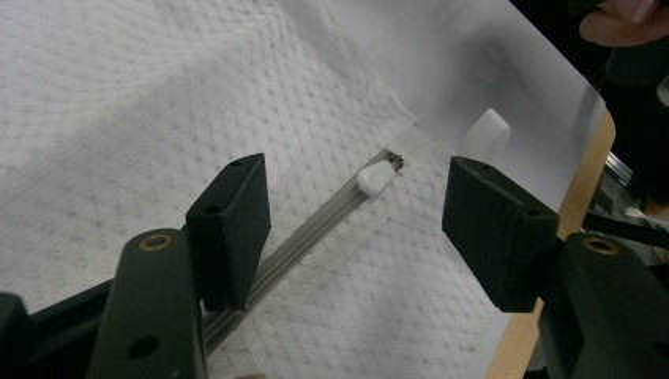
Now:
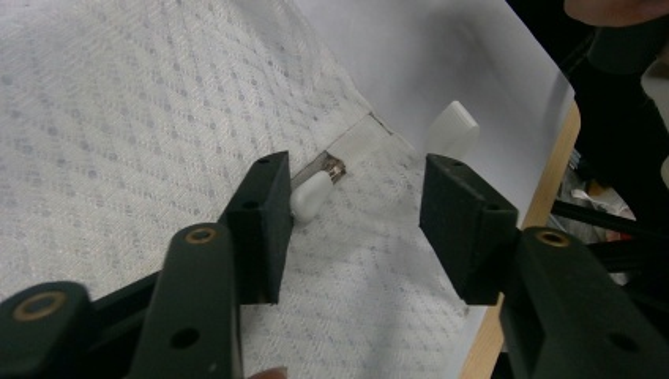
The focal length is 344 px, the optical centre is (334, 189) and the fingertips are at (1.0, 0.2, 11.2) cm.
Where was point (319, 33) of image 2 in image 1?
[373, 62]
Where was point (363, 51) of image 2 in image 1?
[408, 74]
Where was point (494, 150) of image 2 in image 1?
[526, 157]
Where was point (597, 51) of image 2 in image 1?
[613, 67]
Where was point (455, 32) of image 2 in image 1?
[486, 55]
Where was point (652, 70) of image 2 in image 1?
[666, 82]
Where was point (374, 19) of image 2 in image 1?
[416, 48]
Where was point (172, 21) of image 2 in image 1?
[268, 59]
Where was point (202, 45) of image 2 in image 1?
[287, 75]
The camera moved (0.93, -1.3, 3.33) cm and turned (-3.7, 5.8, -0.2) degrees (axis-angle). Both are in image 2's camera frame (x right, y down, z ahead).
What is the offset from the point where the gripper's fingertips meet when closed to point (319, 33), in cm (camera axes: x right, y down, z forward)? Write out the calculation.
In image 1: (373, 62)
Lens distortion: small
With the camera's turn undone = (373, 62) rotated by (3.7, -5.8, 0.2) degrees = (339, 37)
Disparity in x = 339 - 319 = 20 px
Pixels from centre = 339 - 334 = 5 px
Depth = (focal length * move right - pixels from centre * move ahead) / disparity = (344 * 0.93 - 5 * 3.33) / 20 = (319.92 - 16.65) / 20 = 303.27 / 20 = 15.2 cm
Right of the camera = (x - centre x) * depth / focal length = (319 - 334) * 15.2 / 344 = -0.7 cm
Down from the camera = (y - centre y) * depth / focal length = (33 - 189) * 15.2 / 344 = -6.9 cm
From the fingertips = (right, down, depth) - fingertips = (-0.7, -6.9, 15.2) - (1.0, 0.2, 11.2) = (-1.7, -7.1, 4.0) cm
Between the fingers? no
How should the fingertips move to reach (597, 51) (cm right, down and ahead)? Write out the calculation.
In image 1: (613, 67)
Lens distortion: small
With the camera's turn undone = (613, 67) rotated by (3.7, -5.8, 0.2) degrees = (566, 52)
Disparity in x = 566 - 597 = -31 px
Pixels from centre = 566 - 334 = 232 px
Depth = (focal length * move right - pixels from centre * move ahead) / disparity = (344 * 0.93 - 232 * 3.33) / (-31) = (319.92 - 772.56) / (-31) = -452.64 / (-31) = 14.6 cm
Right of the camera ≈ 11.3 cm
Down from the camera ≈ -6.0 cm
From the fingertips = (right, down, depth) - fingertips = (11.3, -6.0, 14.6) - (1.0, 0.2, 11.2) = (10.3, -6.2, 3.4) cm
Between the fingers? no
